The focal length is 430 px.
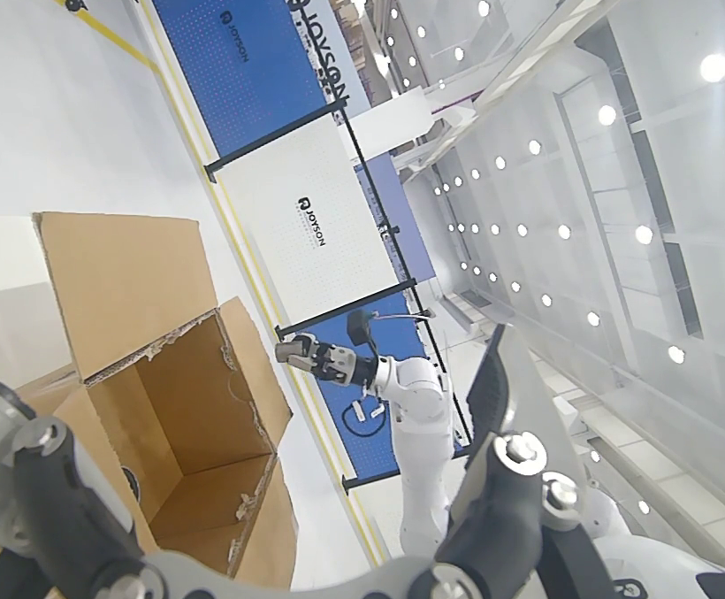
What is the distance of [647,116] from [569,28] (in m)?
1.263

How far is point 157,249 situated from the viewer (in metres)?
0.399

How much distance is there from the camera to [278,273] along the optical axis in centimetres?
322.8

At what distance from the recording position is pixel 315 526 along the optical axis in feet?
9.077

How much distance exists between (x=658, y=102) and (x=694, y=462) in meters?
4.386

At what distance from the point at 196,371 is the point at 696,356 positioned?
6.479 m

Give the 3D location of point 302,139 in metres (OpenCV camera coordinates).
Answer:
(-0.420, -1.137, 3.007)

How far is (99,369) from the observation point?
0.277 m

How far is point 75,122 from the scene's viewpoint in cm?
168.1

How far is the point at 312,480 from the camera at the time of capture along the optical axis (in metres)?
3.020

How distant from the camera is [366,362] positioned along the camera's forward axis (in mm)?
769

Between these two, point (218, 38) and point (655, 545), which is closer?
point (655, 545)

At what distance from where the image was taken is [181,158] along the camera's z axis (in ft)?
8.941

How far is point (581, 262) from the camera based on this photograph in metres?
6.691

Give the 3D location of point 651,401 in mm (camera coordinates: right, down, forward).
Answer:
(3912, 1385, 6232)

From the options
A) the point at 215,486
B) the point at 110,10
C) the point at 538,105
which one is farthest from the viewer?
the point at 538,105

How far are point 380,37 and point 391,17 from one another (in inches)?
14.24

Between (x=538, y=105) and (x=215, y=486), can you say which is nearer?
(x=215, y=486)

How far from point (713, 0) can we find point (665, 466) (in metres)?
5.262

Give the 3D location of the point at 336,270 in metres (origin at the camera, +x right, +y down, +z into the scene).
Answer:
(-0.197, -0.218, 3.208)

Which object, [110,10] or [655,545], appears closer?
[655,545]

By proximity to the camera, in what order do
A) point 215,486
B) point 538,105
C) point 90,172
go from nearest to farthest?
1. point 215,486
2. point 90,172
3. point 538,105

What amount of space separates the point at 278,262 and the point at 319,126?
100.9 centimetres
